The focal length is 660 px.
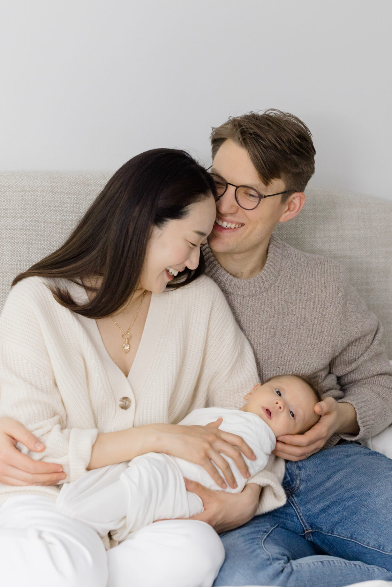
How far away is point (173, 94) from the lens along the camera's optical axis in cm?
207

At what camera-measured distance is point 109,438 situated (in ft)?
4.60

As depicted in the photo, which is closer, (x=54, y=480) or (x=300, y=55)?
(x=54, y=480)

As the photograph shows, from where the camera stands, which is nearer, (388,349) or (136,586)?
(136,586)

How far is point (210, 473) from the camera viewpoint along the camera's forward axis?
1.40 metres

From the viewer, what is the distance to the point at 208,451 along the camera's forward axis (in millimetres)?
1409

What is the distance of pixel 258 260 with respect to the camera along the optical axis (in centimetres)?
185

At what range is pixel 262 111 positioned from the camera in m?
2.15

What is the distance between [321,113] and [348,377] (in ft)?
3.04

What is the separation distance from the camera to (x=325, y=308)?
1.81 m

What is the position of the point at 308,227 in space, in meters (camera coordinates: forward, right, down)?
(2.09, 0.36, -0.21)

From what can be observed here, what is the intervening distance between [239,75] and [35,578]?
5.31ft

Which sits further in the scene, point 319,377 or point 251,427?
point 319,377

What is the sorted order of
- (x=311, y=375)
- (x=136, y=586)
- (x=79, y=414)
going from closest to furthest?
1. (x=136, y=586)
2. (x=79, y=414)
3. (x=311, y=375)

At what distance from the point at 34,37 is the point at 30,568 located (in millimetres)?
1461

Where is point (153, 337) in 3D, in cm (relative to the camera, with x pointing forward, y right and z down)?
(160, -10, 11)

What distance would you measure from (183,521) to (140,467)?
13 cm

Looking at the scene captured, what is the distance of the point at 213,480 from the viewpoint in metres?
1.41

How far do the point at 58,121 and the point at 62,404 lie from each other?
0.93 m

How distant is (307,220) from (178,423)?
834 mm

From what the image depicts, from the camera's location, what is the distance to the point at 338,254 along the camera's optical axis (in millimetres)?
2112

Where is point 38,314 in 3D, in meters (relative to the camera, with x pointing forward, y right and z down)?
(1.44, -0.34, 0.05)

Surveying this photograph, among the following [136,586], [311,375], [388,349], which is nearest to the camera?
[136,586]
